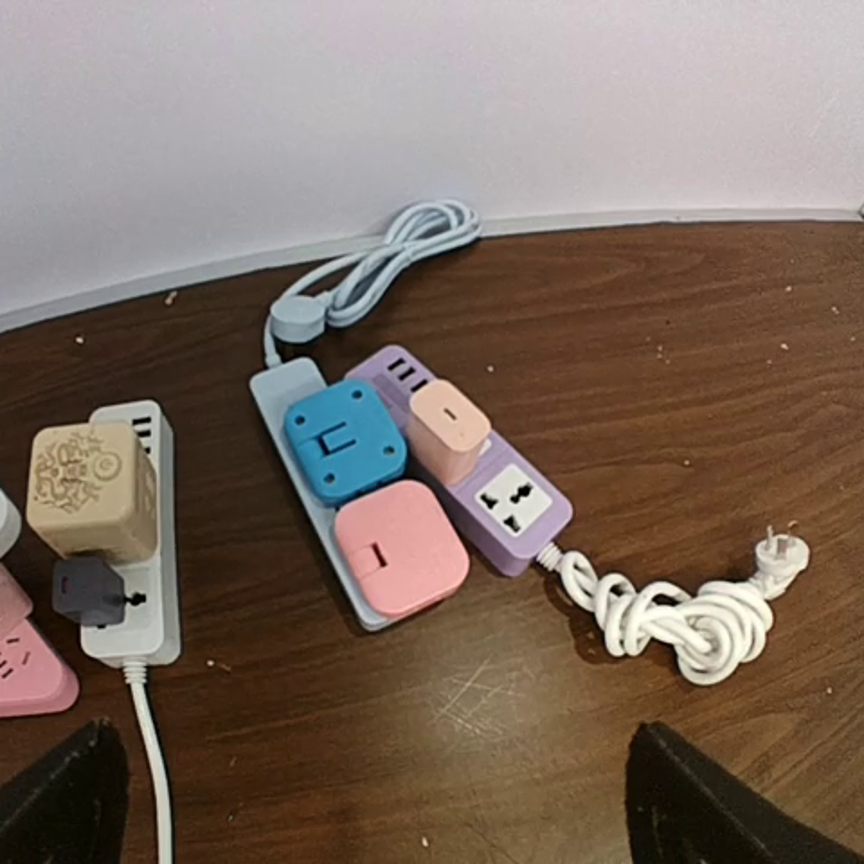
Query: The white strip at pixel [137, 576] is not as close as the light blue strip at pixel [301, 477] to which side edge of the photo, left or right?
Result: right
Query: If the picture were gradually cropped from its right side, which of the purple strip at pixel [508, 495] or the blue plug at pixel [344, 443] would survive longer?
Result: the blue plug
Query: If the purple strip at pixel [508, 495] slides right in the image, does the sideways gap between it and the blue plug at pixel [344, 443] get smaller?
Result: no
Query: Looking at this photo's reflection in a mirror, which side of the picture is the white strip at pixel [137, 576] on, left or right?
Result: right
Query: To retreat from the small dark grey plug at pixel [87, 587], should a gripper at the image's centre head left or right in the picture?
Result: right
